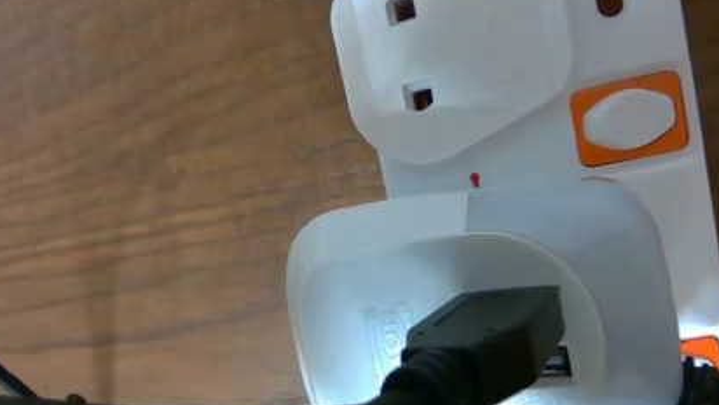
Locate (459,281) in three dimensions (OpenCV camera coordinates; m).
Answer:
(0.017, 0.013, 0.094)

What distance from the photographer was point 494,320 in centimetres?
7.2

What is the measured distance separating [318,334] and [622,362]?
5.3 cm

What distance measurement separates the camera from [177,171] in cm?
18.9

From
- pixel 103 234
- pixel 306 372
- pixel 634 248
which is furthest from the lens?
pixel 103 234

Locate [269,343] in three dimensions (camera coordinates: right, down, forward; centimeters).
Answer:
(-2.9, 4.6, 18.3)

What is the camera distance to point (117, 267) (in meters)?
0.20

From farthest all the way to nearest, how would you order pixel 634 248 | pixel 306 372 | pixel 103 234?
pixel 103 234
pixel 306 372
pixel 634 248

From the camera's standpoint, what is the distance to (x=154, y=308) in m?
0.20

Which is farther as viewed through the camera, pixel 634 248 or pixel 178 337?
pixel 178 337

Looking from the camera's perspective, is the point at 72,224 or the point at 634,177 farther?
the point at 72,224

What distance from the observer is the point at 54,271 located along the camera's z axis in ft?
0.70

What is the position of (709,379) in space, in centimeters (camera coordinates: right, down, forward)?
(5.5, 2.8, 8.6)

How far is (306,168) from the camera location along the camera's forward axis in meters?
0.17

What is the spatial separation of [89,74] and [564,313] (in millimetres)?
177

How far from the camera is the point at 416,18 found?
0.12 m

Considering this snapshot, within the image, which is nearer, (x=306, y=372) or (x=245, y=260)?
(x=306, y=372)

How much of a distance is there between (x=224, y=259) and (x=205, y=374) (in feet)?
0.14

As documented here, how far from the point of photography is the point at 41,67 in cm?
20.5

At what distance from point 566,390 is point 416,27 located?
0.256 ft

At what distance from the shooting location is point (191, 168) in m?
0.19
